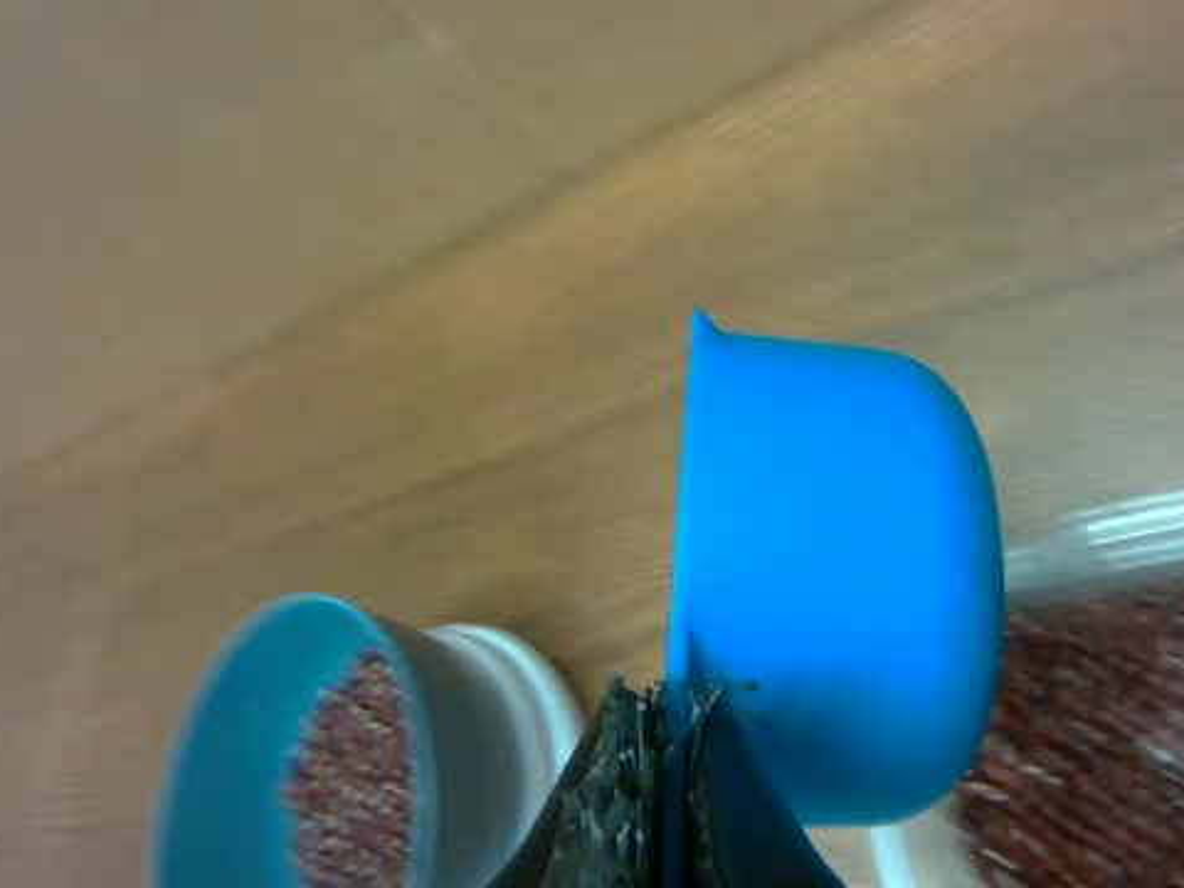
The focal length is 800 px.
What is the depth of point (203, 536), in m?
0.578
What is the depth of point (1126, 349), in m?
0.283
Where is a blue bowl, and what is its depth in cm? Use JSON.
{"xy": [225, 825], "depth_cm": 35.1}
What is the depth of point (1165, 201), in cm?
29.1
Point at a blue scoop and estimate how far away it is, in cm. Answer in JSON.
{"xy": [837, 600], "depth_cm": 9.8}
